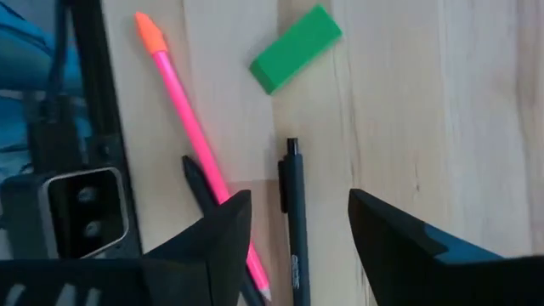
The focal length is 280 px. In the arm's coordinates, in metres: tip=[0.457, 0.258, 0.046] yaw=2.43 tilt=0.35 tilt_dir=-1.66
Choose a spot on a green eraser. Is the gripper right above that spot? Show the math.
Green eraser: at (312, 34)
Spot straight below the gripper: (314, 181)
Gap right in the image ~ -0.001 m
Gap up in the image ~ 0.077 m
Image right, in the arm's axes = (cos(yaw), sin(yaw)) = (cos(2.43), sin(2.43)) = (-0.757, 0.653)
Image up, in the arm's axes = (-sin(yaw), cos(yaw)) = (-0.653, -0.757)
Move = gap right * image right + gap up * image up = -0.001 * (-0.757, 0.653) + 0.077 * (-0.653, -0.757) = (-0.050, -0.059) m
Target = tip + move = (0.457, 0.258) + (-0.050, -0.059) = (0.407, 0.199) m
Length of the move = sqrt((-0.050)**2 + (-0.059)**2) = 0.077 m
Lined up (within 0.02 m)? 0.077 >= 0.02, so no
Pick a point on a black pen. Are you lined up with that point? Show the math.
Black pen: at (290, 166)
Spot straight below the gripper: (314, 181)
Gap right in the image ~ -0.012 m
Gap up in the image ~ 0.009 m
Image right, in the arm's axes = (cos(yaw), sin(yaw)) = (cos(2.43), sin(2.43)) = (-0.757, 0.653)
Image up, in the arm's axes = (-sin(yaw), cos(yaw)) = (-0.653, -0.757)
Move = gap right * image right + gap up * image up = -0.012 * (-0.757, 0.653) + 0.009 * (-0.653, -0.757) = (0.003, -0.015) m
Target = tip + move = (0.457, 0.258) + (0.003, -0.015) = (0.460, 0.243) m
Length of the move = sqrt(0.003**2 + (-0.015)**2) = 0.015 m
Lined up (within 0.02 m)? 0.015 < 0.02, so yes
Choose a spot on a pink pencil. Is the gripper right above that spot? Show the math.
Pink pencil: at (150, 32)
Spot straight below the gripper: (314, 181)
Gap right in the image ~ -0.092 m
Gap up in the image ~ 0.083 m
Image right, in the arm's axes = (cos(yaw), sin(yaw)) = (cos(2.43), sin(2.43)) = (-0.757, 0.653)
Image up, in the arm's axes = (-sin(yaw), cos(yaw)) = (-0.653, -0.757)
Move = gap right * image right + gap up * image up = -0.092 * (-0.757, 0.653) + 0.083 * (-0.653, -0.757) = (0.015, -0.123) m
Target = tip + move = (0.457, 0.258) + (0.015, -0.123) = (0.472, 0.135) m
Length of the move = sqrt(0.015**2 + (-0.123)**2) = 0.124 m
Lined up (within 0.02 m)? 0.124 >= 0.02, so no
